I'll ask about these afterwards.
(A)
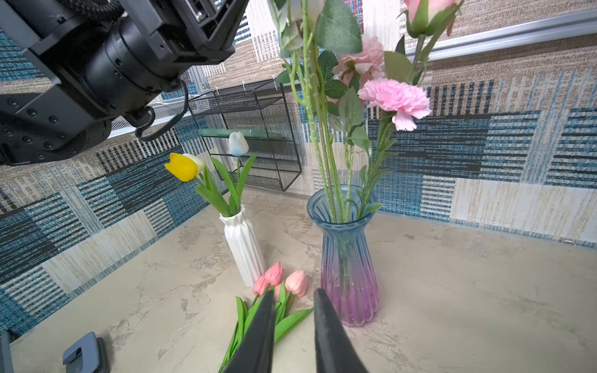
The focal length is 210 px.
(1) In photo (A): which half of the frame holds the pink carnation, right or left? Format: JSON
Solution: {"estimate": "right"}
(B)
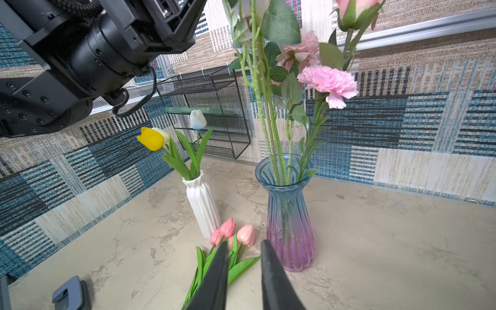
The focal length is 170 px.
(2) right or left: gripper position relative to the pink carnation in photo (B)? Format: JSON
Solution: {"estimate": "left"}
